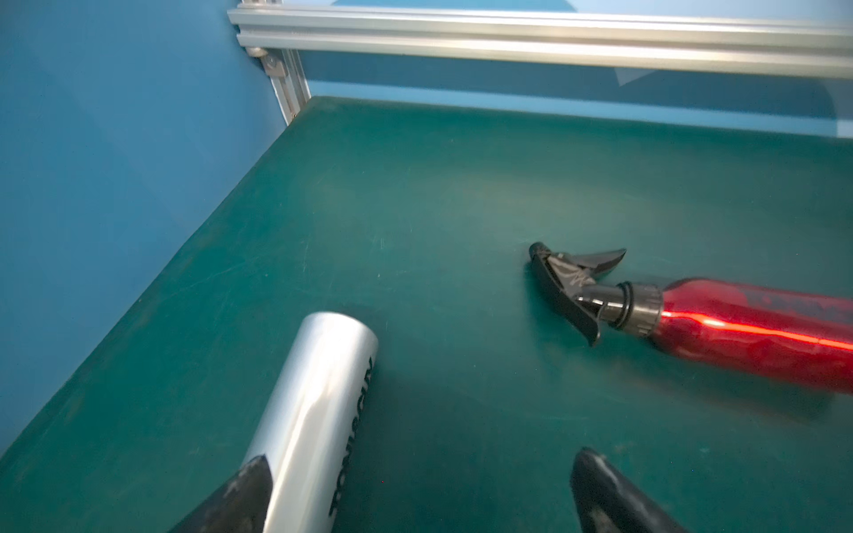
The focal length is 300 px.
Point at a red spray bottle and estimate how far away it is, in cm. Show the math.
Location: (739, 332)
Edge pixels: (683, 357), (699, 278)
Size in pixels = √((699 - 683)² + (357 - 278)²) = 81 px
Physical size ≈ 4.4 cm
Depth = focal length · physical size / size in pixels = 300 · 4.4 / 81 = 16.3 cm
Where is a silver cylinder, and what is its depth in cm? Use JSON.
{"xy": [313, 415], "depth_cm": 13.7}
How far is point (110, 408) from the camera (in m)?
0.18
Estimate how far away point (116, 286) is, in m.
0.24
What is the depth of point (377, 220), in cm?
26.4
